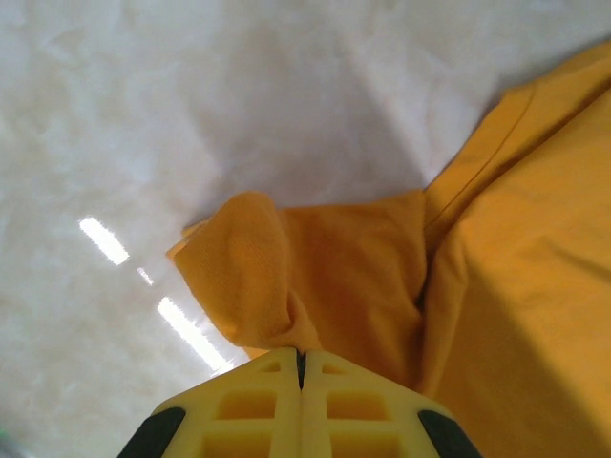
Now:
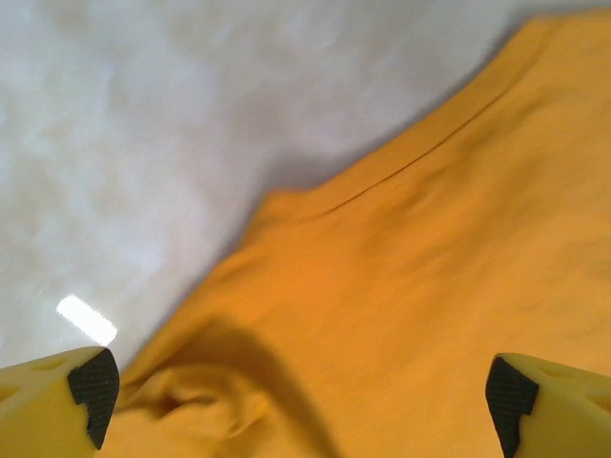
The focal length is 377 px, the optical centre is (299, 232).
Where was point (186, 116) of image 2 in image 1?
[193, 41]
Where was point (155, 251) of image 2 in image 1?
[148, 164]
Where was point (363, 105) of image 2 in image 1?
[365, 55]
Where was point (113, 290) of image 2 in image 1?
[107, 193]
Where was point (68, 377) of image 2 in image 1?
on the gripper
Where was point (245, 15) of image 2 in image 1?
out of view
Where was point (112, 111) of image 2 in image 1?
[124, 24]
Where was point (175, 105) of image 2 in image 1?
[183, 28]
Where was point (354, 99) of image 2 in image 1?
[357, 48]
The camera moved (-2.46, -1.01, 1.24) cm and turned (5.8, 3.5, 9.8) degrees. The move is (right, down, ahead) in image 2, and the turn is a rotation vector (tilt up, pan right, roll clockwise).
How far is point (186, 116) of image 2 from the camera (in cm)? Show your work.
Match in image 1: (193, 41)
Lens distortion: small
Without the rotation = (193, 41) rotated by (-5.8, -3.5, -9.8) degrees = (145, 105)
Disparity in x = 145 − 186 = -41 px
Pixels from centre = 145 − 299 = -154 px
Depth = (focal length × move right − pixels from centre × move ahead) / disparity = (377 × (-2.46) − (-154) × 1.24) / (-41) = (-927.42 − (-190.96)) / (-41) = -736.46 / (-41) = 18.0 cm
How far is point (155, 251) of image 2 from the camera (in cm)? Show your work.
Match in image 1: (148, 164)
Lens distortion: small
Without the rotation = (148, 164) rotated by (-5.8, -3.5, -9.8) degrees = (116, 230)
Disparity in x = 116 − 155 = -39 px
Pixels from centre = 116 − 299 = -183 px
Depth = (focal length × move right − pixels from centre × move ahead) / disparity = (377 × (-2.46) − (-183) × 1.24) / (-39) = (-927.42 − (-226.92)) / (-39) = -700.5 / (-39) = 18.0 cm
